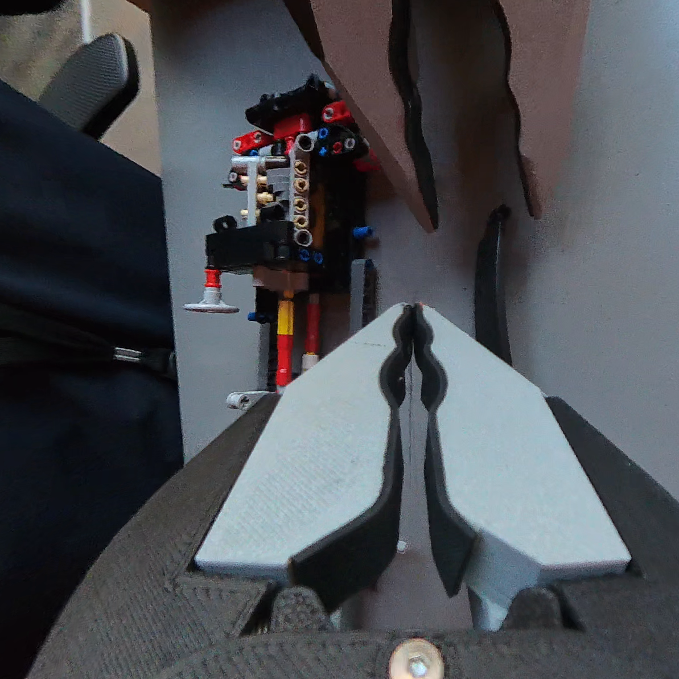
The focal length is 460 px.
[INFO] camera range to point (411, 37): 21.1 centimetres
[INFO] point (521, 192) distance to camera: 17.2 centimetres
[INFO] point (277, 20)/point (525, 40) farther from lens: point (277, 20)
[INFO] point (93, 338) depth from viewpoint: 30.5 centimetres
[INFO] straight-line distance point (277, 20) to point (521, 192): 19.2 centimetres
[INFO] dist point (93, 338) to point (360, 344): 24.2 centimetres
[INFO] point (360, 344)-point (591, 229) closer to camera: point (360, 344)
